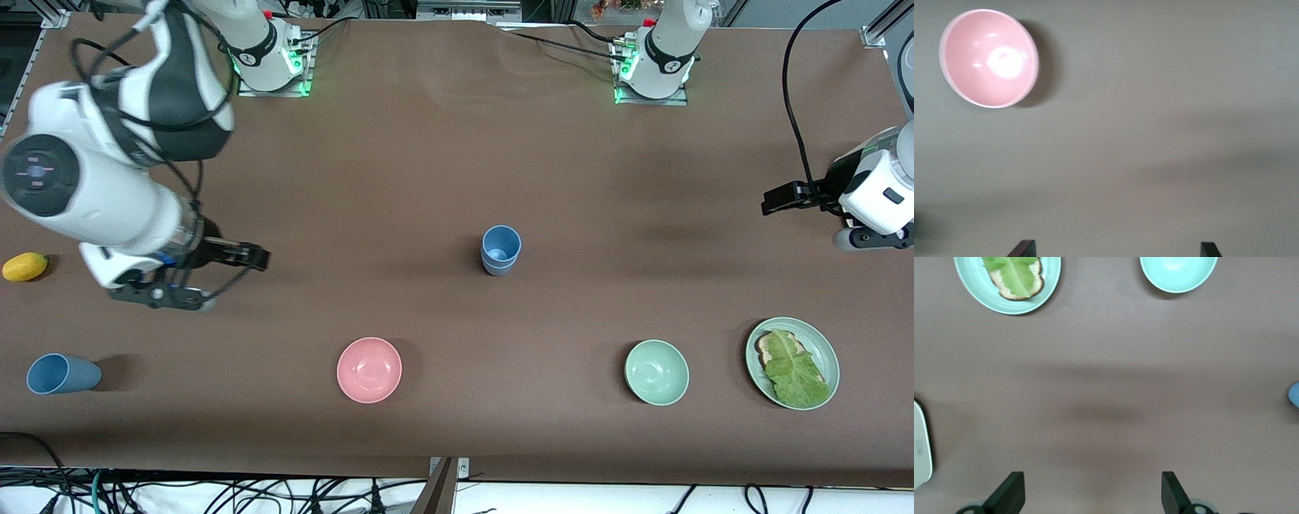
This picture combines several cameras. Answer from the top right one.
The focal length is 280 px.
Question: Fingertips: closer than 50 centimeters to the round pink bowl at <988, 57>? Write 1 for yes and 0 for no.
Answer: 1

